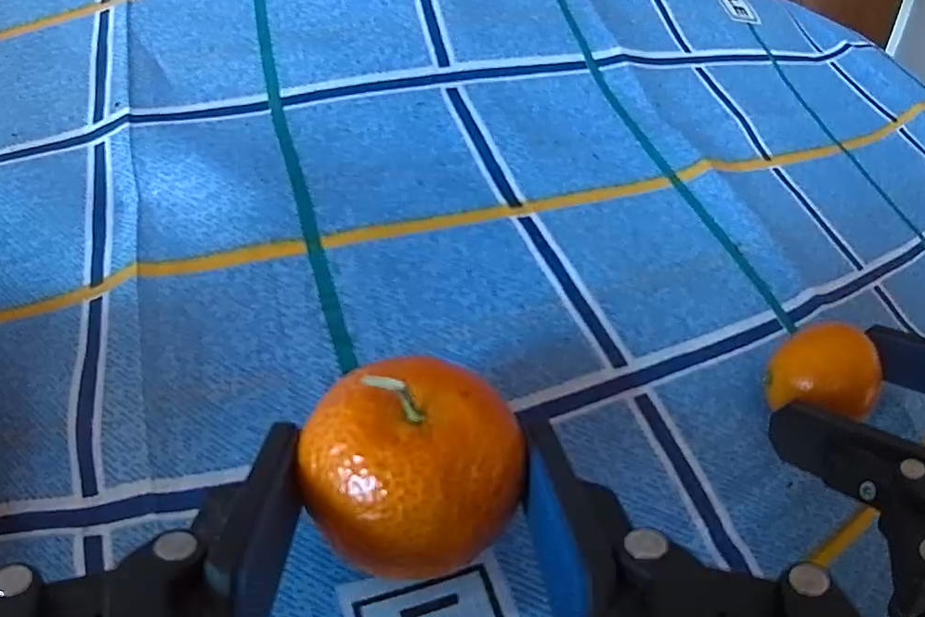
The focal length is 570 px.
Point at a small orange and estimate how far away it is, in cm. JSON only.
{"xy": [409, 452], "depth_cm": 9.4}
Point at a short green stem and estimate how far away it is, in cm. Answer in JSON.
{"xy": [372, 381], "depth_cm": 10.4}
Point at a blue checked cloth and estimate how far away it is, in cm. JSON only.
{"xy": [150, 197], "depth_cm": 19.2}
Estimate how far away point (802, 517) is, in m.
0.125
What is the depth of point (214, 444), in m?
0.137
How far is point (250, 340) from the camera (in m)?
0.160
